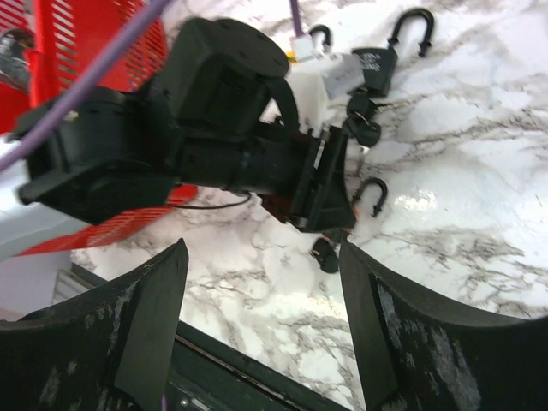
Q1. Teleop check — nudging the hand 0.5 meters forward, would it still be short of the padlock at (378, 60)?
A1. no

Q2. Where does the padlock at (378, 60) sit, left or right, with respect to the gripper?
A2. Hmm, right.

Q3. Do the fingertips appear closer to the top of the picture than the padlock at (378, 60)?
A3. No.

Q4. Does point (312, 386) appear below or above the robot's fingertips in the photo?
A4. Point (312, 386) appears below the robot's fingertips in the photo.

